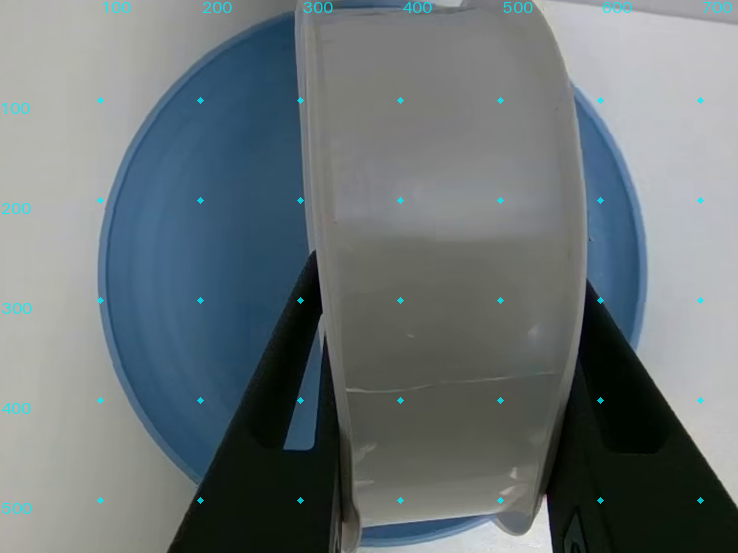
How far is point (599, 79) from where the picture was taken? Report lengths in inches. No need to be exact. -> 10 inches
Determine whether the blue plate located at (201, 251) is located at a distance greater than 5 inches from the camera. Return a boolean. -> true
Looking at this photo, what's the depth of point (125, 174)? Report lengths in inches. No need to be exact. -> 10 inches
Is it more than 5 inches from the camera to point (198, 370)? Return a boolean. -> true
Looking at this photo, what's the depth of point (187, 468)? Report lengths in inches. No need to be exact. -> 9 inches
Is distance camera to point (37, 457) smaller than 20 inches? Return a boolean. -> true
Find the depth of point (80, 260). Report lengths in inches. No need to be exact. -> 11 inches
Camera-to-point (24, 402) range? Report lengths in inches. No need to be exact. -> 10 inches
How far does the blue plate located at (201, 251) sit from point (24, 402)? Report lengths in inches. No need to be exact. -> 4 inches
